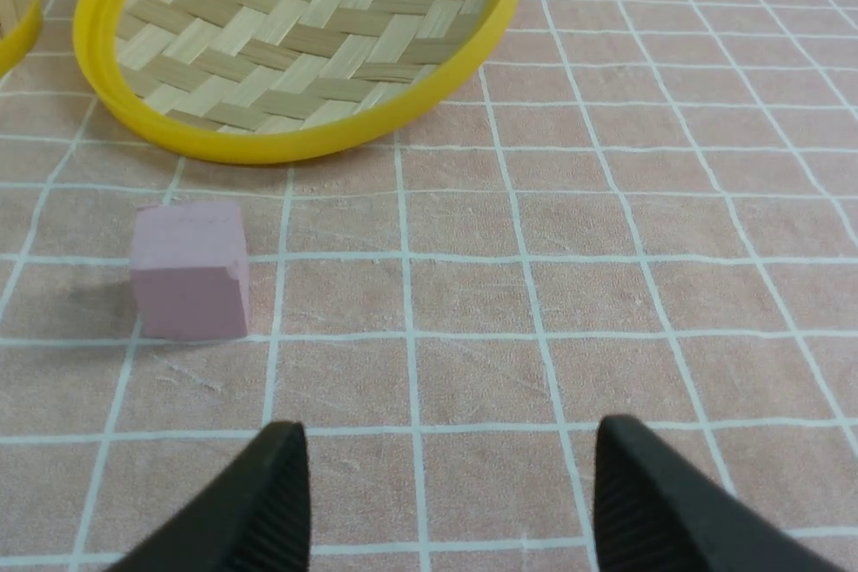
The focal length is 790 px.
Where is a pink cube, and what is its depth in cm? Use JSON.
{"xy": [187, 244], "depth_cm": 26.3}
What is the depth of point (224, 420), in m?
0.253
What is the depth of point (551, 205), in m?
0.342
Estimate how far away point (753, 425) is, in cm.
26.2
